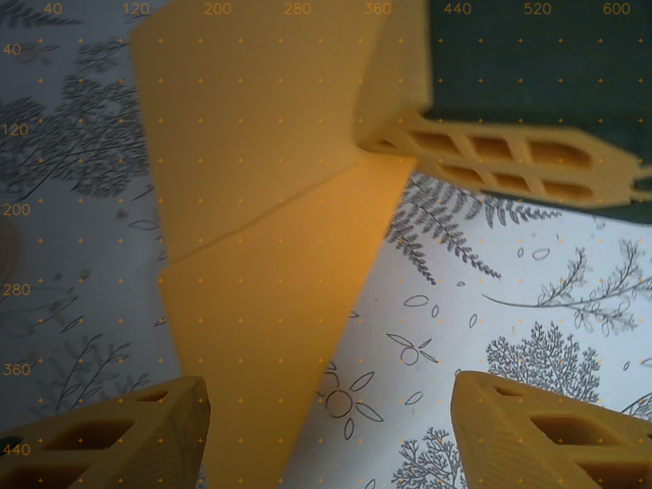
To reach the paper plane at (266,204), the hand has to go left.
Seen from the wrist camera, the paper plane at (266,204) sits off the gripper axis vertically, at 1.2 inches up.
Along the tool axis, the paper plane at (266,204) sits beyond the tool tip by 1.7 inches.
